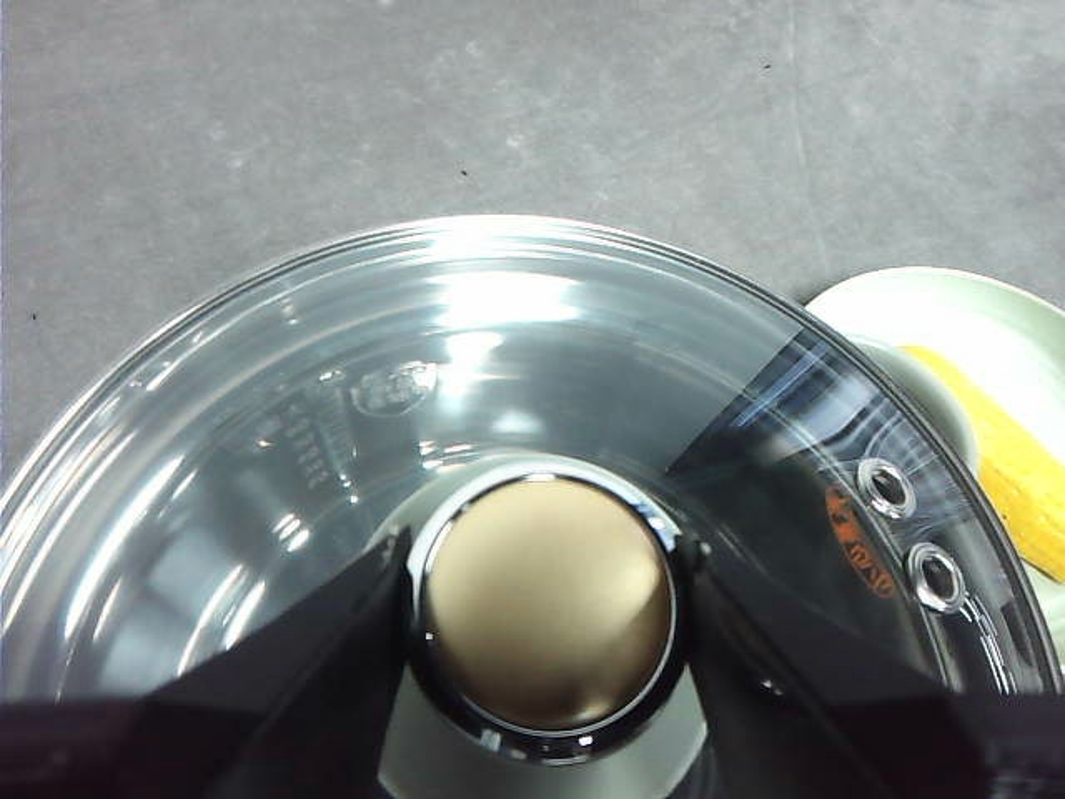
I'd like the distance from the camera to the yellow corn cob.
Approx. 32.8 cm

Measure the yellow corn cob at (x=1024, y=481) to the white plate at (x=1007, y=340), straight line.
Approx. 10.2 cm

